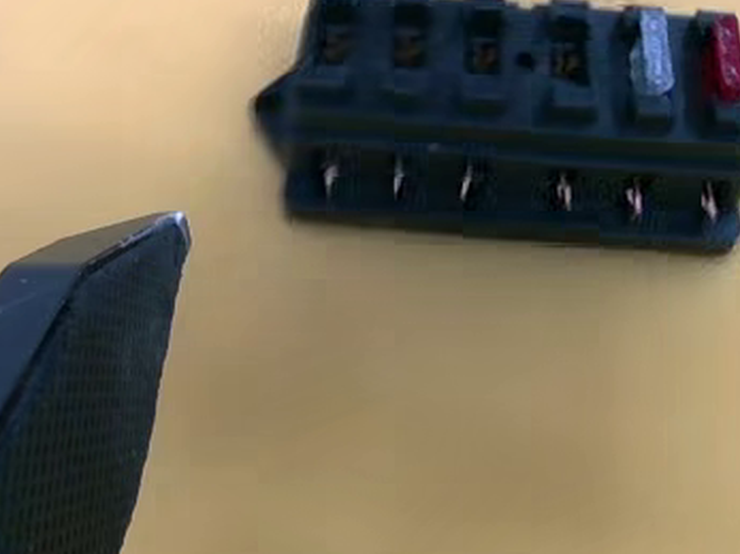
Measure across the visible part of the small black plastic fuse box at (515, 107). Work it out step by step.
Actual size: about 4.8 cm
Opposite edges: (504, 235), (524, 10)
Size in the image = sqrt((524 - 504)^2 + (235 - 10)^2) = 226 px
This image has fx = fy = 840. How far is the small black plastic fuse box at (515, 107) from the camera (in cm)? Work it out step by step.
Depth = focal length * actual size / size in the image = 840 * 4.8 / 226 = 17.8 cm
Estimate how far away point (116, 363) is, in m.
0.079
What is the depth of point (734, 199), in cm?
16.7
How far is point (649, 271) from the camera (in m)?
0.170
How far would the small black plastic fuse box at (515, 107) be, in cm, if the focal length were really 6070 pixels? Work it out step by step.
Depth = focal length * actual size / size in the image = 6070 * 4.8 / 226 = 128.9 cm
